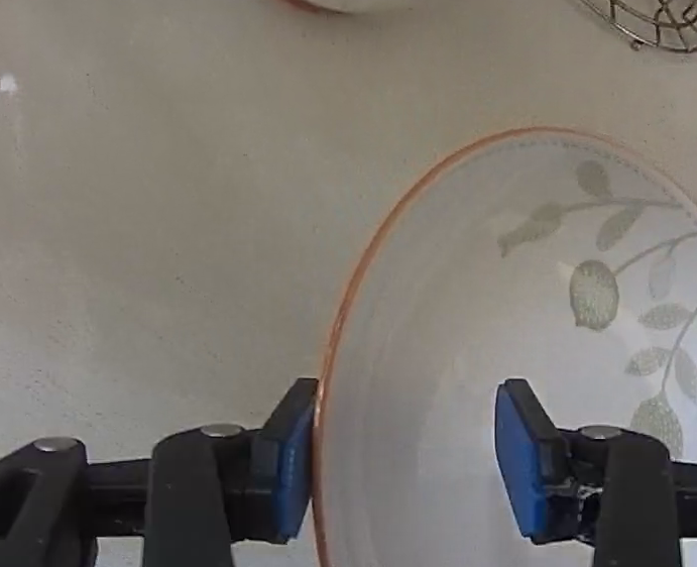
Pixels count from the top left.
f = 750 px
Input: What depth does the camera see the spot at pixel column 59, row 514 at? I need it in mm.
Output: 80 mm
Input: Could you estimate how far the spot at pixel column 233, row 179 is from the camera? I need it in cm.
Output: 26.3 cm
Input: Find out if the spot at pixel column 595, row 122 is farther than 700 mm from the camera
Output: nope
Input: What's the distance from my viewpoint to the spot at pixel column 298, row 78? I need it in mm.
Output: 288 mm
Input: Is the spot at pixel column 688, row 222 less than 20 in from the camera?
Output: yep
